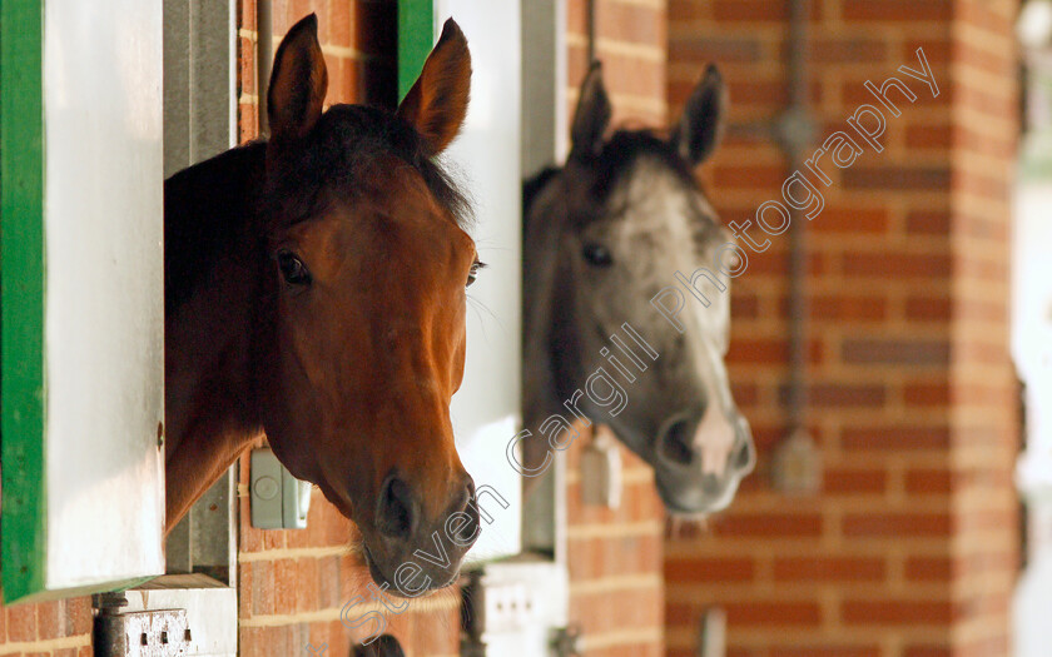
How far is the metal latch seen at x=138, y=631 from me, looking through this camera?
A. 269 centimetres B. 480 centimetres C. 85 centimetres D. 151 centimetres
A.
